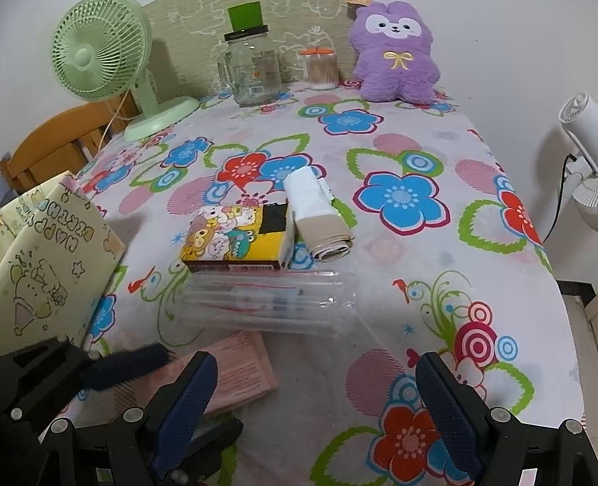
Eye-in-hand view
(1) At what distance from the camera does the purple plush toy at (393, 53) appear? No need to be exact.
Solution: 0.35 m
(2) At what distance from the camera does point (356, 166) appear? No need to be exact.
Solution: 0.27 m
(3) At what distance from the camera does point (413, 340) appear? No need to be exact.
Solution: 0.14 m
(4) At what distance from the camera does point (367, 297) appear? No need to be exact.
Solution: 0.17 m
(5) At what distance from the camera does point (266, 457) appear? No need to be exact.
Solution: 0.11 m
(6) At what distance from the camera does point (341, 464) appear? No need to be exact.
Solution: 0.11 m
